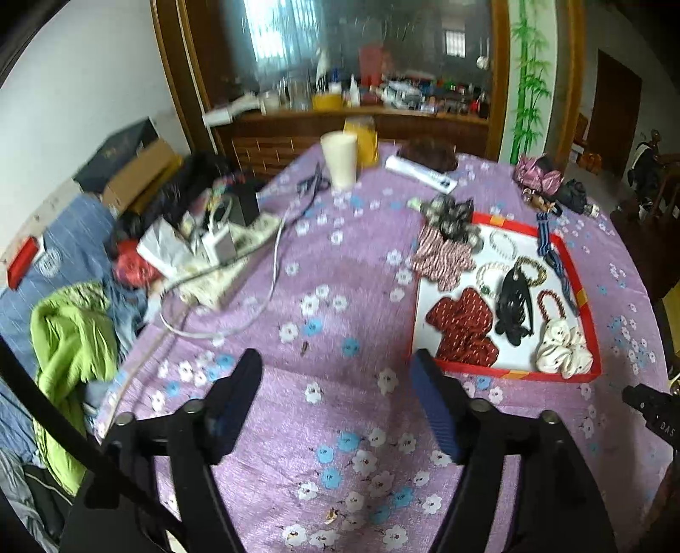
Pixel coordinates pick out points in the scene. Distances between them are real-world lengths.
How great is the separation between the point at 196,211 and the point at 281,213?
0.717 metres

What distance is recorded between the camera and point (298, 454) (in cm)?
21.3

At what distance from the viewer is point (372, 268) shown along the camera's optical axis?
1.169 ft

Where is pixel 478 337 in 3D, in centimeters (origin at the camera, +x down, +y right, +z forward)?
(5.6, 14.9, 24.4)

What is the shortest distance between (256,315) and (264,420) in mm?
137

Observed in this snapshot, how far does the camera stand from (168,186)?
2.752 feet

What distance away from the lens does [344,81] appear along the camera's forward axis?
739 millimetres

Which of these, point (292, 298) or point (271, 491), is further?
point (292, 298)

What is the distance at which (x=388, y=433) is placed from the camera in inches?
8.60

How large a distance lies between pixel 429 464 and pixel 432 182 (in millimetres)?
491

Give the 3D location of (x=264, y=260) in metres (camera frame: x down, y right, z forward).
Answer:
(-0.038, -0.114, 0.394)

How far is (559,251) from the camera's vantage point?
329 mm

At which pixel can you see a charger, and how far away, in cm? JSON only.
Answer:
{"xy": [219, 243], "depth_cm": 31.5}

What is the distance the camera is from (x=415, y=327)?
0.289 m

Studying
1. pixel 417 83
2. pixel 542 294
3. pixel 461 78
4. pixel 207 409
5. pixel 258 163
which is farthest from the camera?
pixel 258 163

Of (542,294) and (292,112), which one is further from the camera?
(292,112)

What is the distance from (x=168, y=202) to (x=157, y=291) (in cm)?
34.8

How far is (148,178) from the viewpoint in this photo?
0.768m
